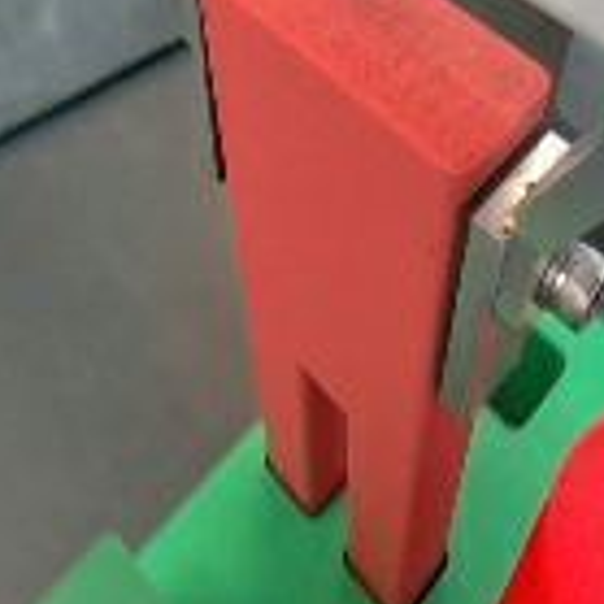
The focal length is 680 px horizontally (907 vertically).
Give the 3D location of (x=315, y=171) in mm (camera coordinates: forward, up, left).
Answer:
(131, 18, -3)

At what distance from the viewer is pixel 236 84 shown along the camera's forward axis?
139mm

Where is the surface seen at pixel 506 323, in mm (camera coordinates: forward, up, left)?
(121, -3, -37)

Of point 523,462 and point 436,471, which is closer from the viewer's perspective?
point 436,471

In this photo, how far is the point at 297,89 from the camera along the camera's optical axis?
0.404 feet

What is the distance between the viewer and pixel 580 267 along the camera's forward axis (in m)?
0.11

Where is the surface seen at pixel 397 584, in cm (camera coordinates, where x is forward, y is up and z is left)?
(19.4, -6.2, -2.8)

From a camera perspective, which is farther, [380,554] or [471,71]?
[380,554]

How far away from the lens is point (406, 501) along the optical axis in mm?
165

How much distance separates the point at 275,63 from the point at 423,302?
4.2 cm

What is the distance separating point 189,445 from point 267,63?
19.4 centimetres

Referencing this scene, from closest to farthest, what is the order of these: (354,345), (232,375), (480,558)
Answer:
(354,345) → (480,558) → (232,375)

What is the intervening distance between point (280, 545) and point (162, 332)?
12.9 centimetres

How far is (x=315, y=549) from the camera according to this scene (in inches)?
8.78

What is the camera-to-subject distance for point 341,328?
15.0cm

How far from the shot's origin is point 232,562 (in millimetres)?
222

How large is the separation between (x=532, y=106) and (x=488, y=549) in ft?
0.47

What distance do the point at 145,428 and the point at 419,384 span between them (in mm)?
194

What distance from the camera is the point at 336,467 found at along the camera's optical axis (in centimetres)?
22.4

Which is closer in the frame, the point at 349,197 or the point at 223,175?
the point at 349,197

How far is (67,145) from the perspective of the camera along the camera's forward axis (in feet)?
1.27

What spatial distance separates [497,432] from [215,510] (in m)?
0.10

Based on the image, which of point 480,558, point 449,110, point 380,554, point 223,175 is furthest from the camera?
point 480,558
